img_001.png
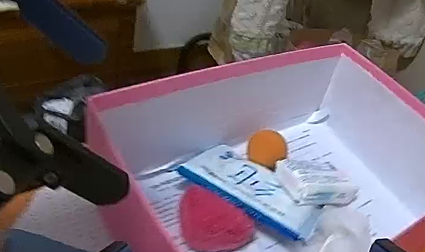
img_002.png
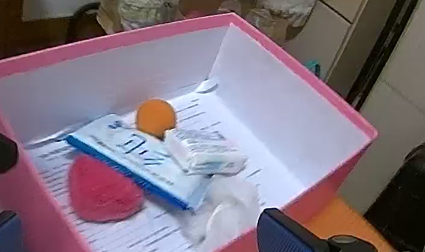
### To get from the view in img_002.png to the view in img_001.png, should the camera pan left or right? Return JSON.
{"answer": "left"}

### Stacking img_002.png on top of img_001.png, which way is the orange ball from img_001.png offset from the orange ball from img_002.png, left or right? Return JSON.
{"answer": "right"}

